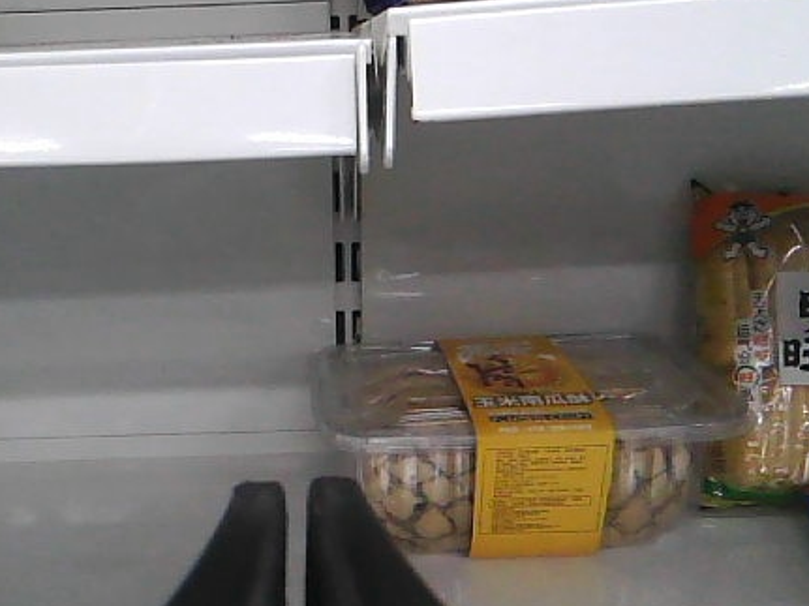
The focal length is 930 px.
Along the camera's axes (x right, y down, z forward), how many cm is the yellow label from the gripper's fingertips in x, in y, and in z? Make each value positive if it lies on that axis's positive side of the fingertips.

13.6, 2.7, 37.9

